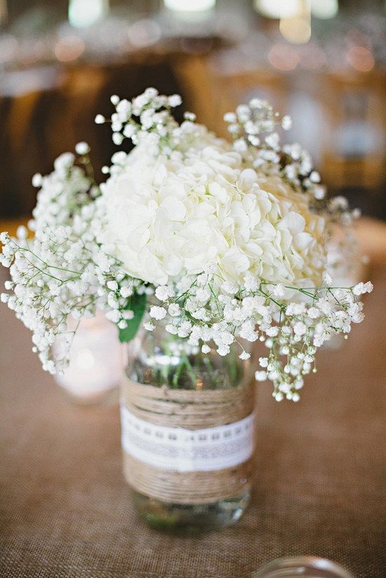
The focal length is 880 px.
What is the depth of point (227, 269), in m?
0.551
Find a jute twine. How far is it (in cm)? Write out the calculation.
Pixel: (189, 420)
Edges: (180, 390), (196, 502)
Span in pixels = √((196 - 180)² + (502 - 390)²) = 113 px
Actual span ≈ 7.9 cm
Distance from the camera = focal length × actual span / span in pixels = 880 × 7.9 / 113 = 61.5 cm
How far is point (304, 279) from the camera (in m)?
0.569
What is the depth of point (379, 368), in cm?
86.8
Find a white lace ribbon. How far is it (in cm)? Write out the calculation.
Pixel: (187, 444)
Edges: (122, 440), (253, 448)
Span in pixels = √((253 - 122)² + (448 - 440)²) = 131 px
Actual span ≈ 9.1 cm
Distance from the camera = focal length × actual span / span in pixels = 880 × 9.1 / 131 = 61.1 cm
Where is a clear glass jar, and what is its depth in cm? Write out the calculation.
Pixel: (187, 375)
Edges: (177, 337), (196, 532)
Span in pixels = √((196 - 177)² + (532 - 337)²) = 196 px
Actual span ≈ 13.8 cm
Distance from the camera = focal length × actual span / span in pixels = 880 × 13.8 / 196 = 62.0 cm
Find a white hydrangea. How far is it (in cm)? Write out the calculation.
Pixel: (208, 218)
Edges: (102, 195), (321, 243)
Span in pixels = √((321 - 102)² + (243 - 195)²) = 224 px
Actual span ≈ 14.3 cm
Distance from the camera = focal length × actual span / span in pixels = 880 × 14.3 / 224 = 56.2 cm
